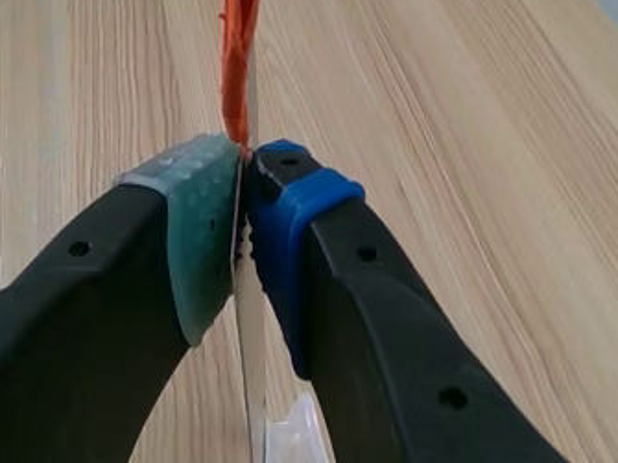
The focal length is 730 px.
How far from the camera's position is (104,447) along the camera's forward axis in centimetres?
9.0

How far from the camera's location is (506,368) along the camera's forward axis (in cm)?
43.6

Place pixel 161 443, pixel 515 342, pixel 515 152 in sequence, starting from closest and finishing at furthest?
pixel 161 443 < pixel 515 342 < pixel 515 152

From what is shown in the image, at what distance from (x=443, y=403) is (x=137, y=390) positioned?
0.045 m

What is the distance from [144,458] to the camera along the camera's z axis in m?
0.398

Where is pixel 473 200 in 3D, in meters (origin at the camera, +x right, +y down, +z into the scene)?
(0.115, -0.023, 0.509)

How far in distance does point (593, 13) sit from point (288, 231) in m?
0.633

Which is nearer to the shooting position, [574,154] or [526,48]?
[574,154]

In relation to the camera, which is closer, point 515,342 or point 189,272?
point 189,272

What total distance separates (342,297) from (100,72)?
53.0 centimetres

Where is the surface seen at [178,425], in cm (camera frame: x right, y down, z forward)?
(-7.2, 10.5, 40.9)

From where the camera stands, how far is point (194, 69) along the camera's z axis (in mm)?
575

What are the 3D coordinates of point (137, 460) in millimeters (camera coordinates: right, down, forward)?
(-91, 120, 398)

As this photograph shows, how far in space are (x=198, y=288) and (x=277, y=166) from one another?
0.022 m

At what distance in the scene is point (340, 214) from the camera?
99 millimetres

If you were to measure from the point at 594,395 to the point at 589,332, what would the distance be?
41 millimetres

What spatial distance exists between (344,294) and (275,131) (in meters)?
0.462

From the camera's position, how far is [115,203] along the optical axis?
96 millimetres

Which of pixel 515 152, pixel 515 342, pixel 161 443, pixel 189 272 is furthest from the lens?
pixel 515 152

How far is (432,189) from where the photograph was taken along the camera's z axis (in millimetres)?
513

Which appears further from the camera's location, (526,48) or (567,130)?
(526,48)

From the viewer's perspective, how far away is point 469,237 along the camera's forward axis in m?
0.490

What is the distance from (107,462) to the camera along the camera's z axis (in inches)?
3.61
